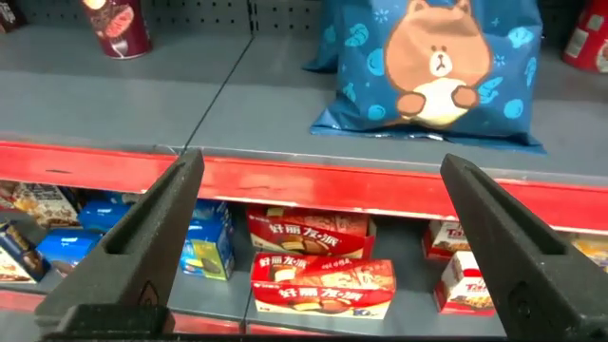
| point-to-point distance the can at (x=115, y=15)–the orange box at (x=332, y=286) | 0.512 m |
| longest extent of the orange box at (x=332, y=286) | 0.243 m |
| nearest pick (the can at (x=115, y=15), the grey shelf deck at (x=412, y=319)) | the can |
